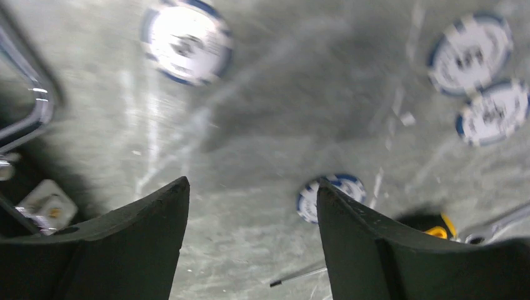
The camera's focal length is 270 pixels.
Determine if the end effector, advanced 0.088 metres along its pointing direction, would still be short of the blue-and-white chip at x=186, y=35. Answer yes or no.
no
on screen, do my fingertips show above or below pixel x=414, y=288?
above
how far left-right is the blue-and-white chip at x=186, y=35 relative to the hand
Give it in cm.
3.2 centimetres left
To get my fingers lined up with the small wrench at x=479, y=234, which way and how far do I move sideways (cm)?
17.9 centimetres right
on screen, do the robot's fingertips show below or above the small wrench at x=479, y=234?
above
